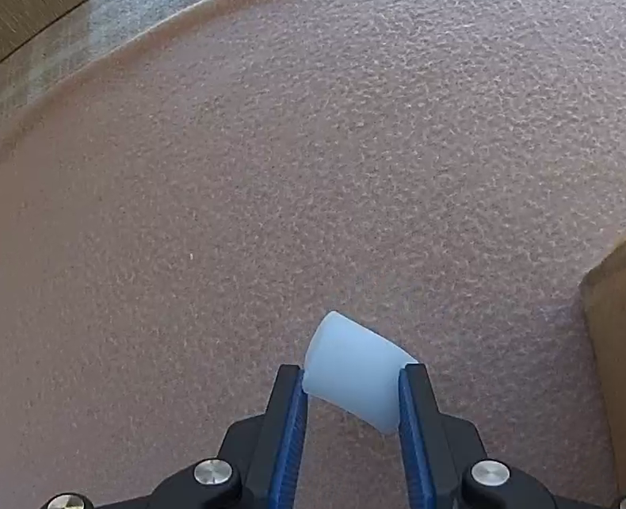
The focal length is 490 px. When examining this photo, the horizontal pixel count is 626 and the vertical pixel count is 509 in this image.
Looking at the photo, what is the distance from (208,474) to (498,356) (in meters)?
0.09

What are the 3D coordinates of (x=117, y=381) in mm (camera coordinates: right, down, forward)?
(-73, 47, 168)

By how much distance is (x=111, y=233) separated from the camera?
0.19 metres

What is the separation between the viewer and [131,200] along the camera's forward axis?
0.19 metres

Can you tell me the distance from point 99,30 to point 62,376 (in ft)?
0.60

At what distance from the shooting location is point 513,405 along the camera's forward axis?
12.8 cm

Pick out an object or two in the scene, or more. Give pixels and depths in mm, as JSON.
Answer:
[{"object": "small white tapered cap", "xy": [348, 361], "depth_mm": 115}]

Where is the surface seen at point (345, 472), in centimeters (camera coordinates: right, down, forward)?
(0.9, 6.6, 13.7)

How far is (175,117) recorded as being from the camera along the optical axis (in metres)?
0.19

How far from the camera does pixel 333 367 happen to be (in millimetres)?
115

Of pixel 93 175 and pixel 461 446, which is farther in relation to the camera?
pixel 93 175

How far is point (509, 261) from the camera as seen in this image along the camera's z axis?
0.458 feet

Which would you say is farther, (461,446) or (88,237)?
(88,237)

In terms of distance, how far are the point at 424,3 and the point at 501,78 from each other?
0.156 ft

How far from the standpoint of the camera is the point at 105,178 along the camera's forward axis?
19.5 cm

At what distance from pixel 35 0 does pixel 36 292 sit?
7.18 inches

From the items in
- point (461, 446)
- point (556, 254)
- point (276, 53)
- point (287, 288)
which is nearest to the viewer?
point (461, 446)

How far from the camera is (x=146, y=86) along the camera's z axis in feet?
0.67
